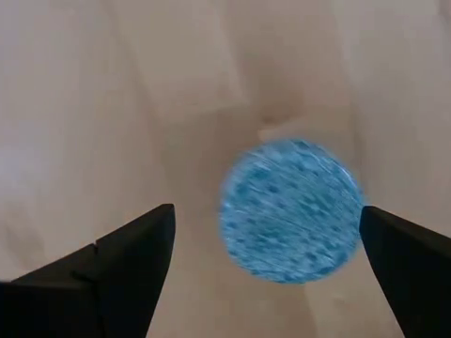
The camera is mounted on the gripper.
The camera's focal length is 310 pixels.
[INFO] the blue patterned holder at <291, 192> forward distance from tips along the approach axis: 1.6 cm.
